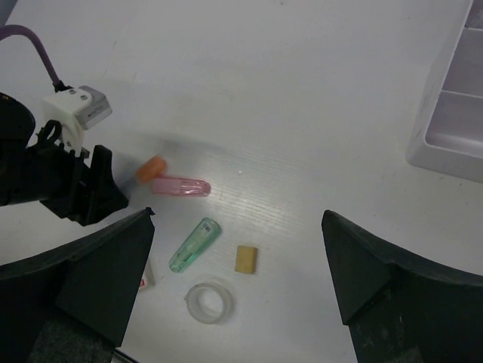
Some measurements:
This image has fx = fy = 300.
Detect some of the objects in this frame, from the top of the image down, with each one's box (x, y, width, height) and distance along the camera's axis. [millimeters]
- white plastic bin: [407, 0, 76, 182]; 345 mm
- orange block: [135, 156, 31, 28]; 423 mm
- pink bottle: [152, 175, 59, 22]; 417 mm
- green bottle: [169, 218, 52, 54]; 386 mm
- yellow block: [235, 246, 22, 28]; 366 mm
- clear tape roll: [185, 282, 48, 42]; 368 mm

